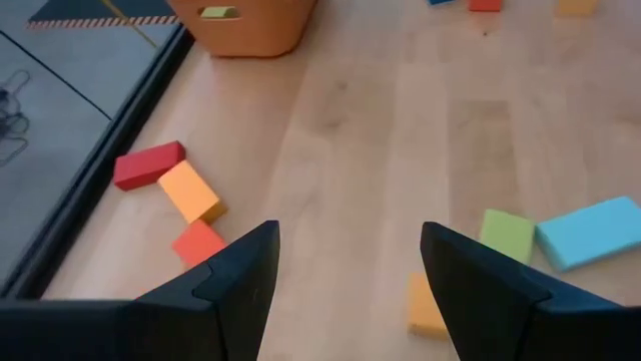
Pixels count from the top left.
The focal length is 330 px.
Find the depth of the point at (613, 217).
Depth: 0.196 metres.

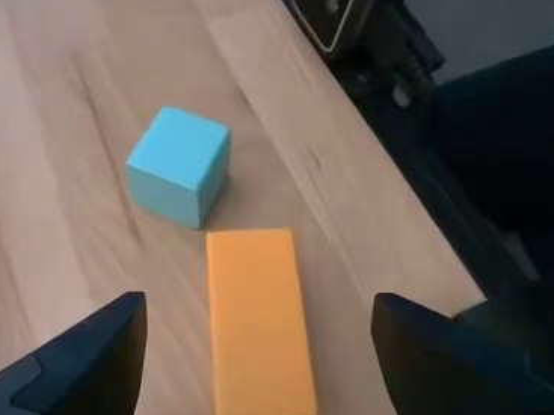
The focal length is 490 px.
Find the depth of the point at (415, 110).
Depth: 0.225 metres.

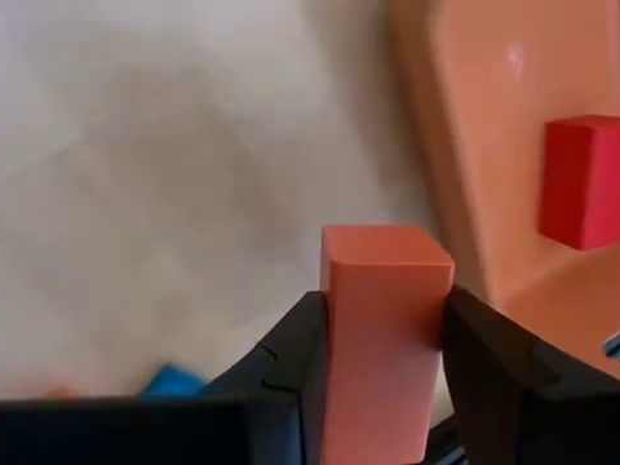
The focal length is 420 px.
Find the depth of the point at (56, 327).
Depth: 0.175 metres.

